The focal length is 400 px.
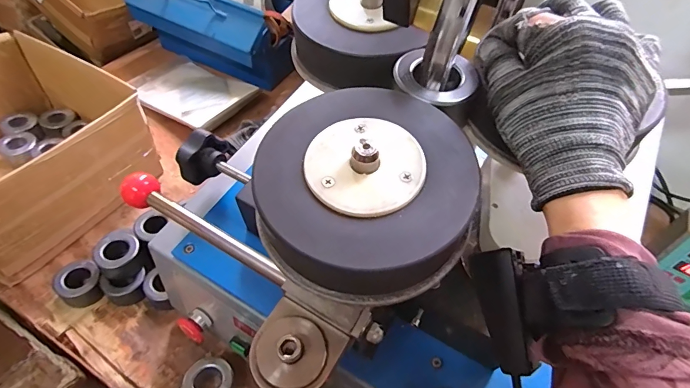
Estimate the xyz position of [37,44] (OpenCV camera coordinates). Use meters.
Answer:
(-0.566, -0.274, 0.730)

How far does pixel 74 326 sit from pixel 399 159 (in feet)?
1.88

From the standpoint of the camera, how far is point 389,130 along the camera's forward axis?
24.7 cm

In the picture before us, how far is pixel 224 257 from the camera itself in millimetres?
443

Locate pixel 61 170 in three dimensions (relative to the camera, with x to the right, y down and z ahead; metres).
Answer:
(-0.403, -0.034, 0.564)

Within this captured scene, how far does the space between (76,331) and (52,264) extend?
0.426 feet

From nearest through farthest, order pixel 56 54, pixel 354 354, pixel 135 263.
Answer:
1. pixel 354 354
2. pixel 135 263
3. pixel 56 54

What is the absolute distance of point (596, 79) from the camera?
210mm

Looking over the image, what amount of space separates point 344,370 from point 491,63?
12.07 inches

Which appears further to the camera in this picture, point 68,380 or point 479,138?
point 68,380

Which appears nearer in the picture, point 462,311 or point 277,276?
point 277,276

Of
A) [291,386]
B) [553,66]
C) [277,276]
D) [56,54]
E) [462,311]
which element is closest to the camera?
[553,66]

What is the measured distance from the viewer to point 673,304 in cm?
17.4

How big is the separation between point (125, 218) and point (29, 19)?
78.3 cm

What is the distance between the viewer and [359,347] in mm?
396

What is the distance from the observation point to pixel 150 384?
52.6 cm

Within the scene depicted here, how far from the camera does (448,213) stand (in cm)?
21.6

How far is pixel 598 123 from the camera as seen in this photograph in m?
0.21

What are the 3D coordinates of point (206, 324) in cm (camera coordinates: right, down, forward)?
(-17.6, 16.6, 50.3)

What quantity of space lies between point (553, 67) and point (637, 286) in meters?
0.12

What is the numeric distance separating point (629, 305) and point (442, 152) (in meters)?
0.12

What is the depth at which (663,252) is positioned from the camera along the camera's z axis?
618 millimetres

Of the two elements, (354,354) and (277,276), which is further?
(354,354)
